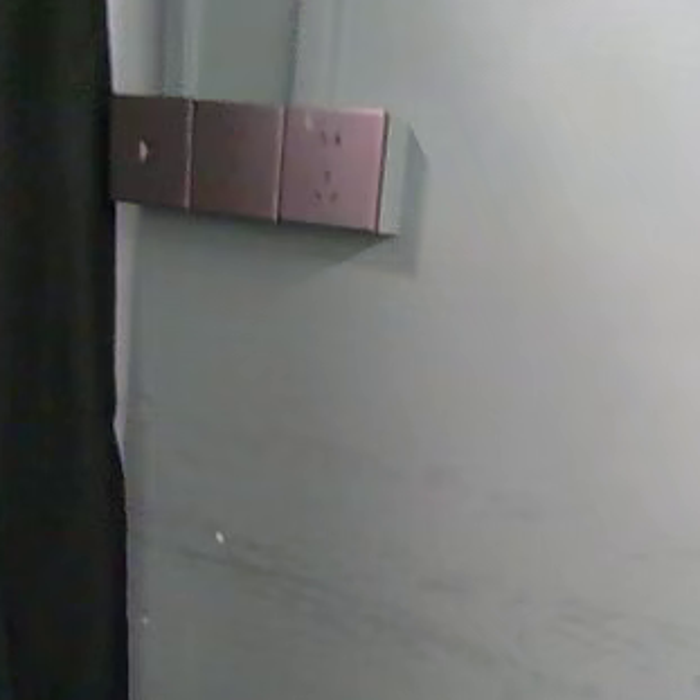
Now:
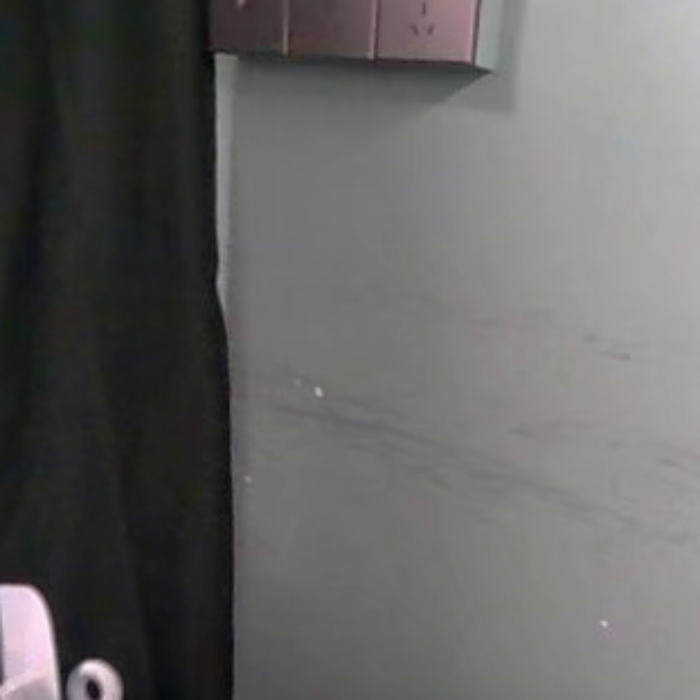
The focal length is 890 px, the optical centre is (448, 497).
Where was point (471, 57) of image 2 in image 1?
[374, 225]
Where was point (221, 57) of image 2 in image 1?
[123, 206]
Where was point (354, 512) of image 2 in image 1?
[257, 660]
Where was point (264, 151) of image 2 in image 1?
[166, 297]
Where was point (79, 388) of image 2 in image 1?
out of view
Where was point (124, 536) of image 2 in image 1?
[9, 688]
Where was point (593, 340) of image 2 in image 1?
[498, 498]
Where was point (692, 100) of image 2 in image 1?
[590, 274]
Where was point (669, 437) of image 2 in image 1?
[575, 595]
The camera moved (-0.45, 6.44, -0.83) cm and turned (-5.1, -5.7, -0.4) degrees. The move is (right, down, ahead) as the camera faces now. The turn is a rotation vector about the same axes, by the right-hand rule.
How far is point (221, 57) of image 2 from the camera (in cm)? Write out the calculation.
In image 1: (123, 206)
Lens distortion: small
With the camera's turn undone = (123, 206) rotated by (5.1, 5.7, 0.4) degrees = (213, 124)
Shift in y = 124 − 57 = 67 px
Pixels from centre = 124 − 497 = -373 px
Depth = (focal length × move down − pixels from centre × move ahead) ÷ shift = (890 × 6.44 − (-373) × (-0.83)) ÷ 67 = (5731.6 − 309.59) ÷ 67 = 5422.01 ÷ 67 = 80.9 cm
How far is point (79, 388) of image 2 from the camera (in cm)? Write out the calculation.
In image 1: out of view, so can't triangulate
Estimated depth ≈ 83.9 cm
